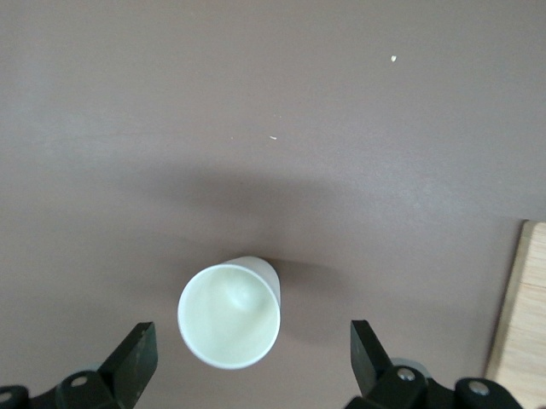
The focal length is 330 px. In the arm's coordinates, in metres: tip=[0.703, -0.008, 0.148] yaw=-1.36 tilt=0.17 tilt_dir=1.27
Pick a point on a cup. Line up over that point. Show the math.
Cup: at (230, 302)
Going straight down, the gripper lands at: (275, 282)
Offset right in the picture ~ -0.051 m
Offset up in the picture ~ -0.035 m
Picture right, in the arm's axes = (cos(yaw), sin(yaw)) = (cos(-1.36), sin(-1.36)) = (0.209, -0.978)
Picture up, in the arm's axes = (-sin(yaw), cos(yaw)) = (0.978, 0.209)
Move = offset right * picture right + offset up * picture up = -0.051 * (0.209, -0.978) + (-0.035) * (0.978, 0.209) = (-0.045, 0.043) m
New position = tip + move = (0.703, -0.008) + (-0.045, 0.043) = (0.658, 0.035) m
Distance to move = sqrt((-0.045)**2 + 0.043**2) = 0.062 m
Lined up before moving (within 0.02 m)? 0.062 >= 0.02, so no
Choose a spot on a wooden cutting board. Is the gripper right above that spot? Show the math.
Wooden cutting board: at (516, 365)
Going straight down, the gripper lands at: (275, 282)
Offset right in the picture ~ 0.195 m
Offset up in the picture ~ -0.083 m
Picture right, in the arm's axes = (cos(yaw), sin(yaw)) = (cos(-1.36), sin(-1.36)) = (0.209, -0.978)
Picture up, in the arm's axes = (-sin(yaw), cos(yaw)) = (0.978, 0.209)
Move = offset right * picture right + offset up * picture up = 0.195 * (0.209, -0.978) + (-0.083) * (0.978, 0.209) = (-0.040, -0.208) m
New position = tip + move = (0.703, -0.008) + (-0.040, -0.208) = (0.663, -0.216) m
Distance to move = sqrt((-0.040)**2 + (-0.208)**2) = 0.212 m
Lined up (within 0.02 m)? 0.212 >= 0.02, so no
